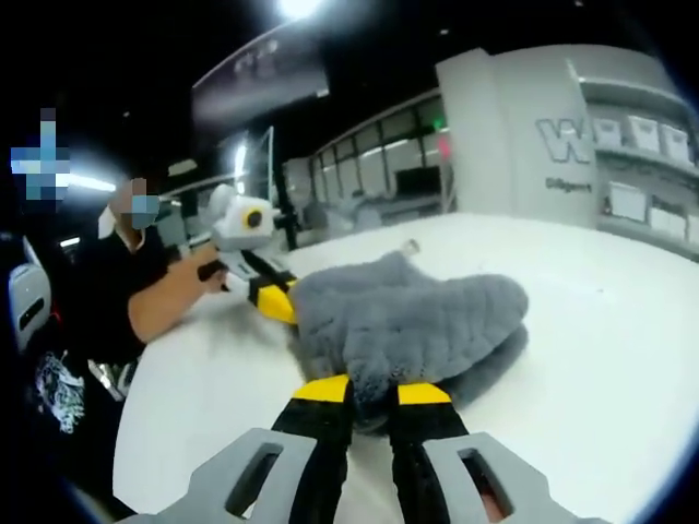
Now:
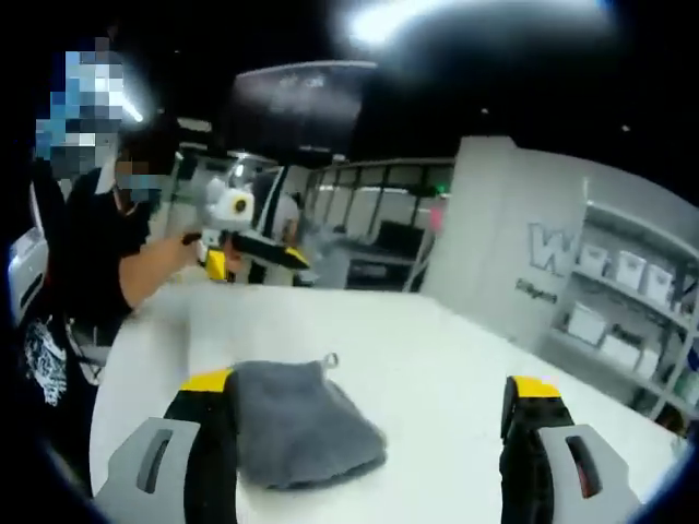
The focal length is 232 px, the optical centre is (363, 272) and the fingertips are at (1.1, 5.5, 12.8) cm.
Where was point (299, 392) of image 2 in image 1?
[390, 286]
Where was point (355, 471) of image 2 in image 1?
[501, 358]
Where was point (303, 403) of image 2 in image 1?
[400, 289]
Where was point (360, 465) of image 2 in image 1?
[505, 343]
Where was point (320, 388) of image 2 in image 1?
[415, 275]
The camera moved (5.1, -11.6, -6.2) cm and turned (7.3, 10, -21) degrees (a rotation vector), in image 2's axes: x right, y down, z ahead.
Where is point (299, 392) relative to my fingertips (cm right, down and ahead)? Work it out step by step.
Same point in image 1: (390, 286)
Lens distortion: too large to triangulate
Depth ≈ 26.5 cm
Right of the camera ≈ -8.3 cm
Down from the camera ≈ 15.6 cm
Offset = (right, down, depth) − fingertips = (-8.3, 15.6, 26.5) − (1.1, 5.5, 12.8) = (-9.4, 10.1, 13.7) cm
Would the fingertips close on that exact spot? no
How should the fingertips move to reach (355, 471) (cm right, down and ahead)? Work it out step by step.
Same point in image 1: (501, 358)
Lens distortion: too large to triangulate
Depth ≈ 20.2 cm
Right of the camera ≈ -1.0 cm
Down from the camera ≈ 23.8 cm
Offset = (right, down, depth) − fingertips = (-1.0, 23.8, 20.2) − (1.1, 5.5, 12.8) = (-2.1, 18.3, 7.4) cm
Would the fingertips close on that exact spot? no
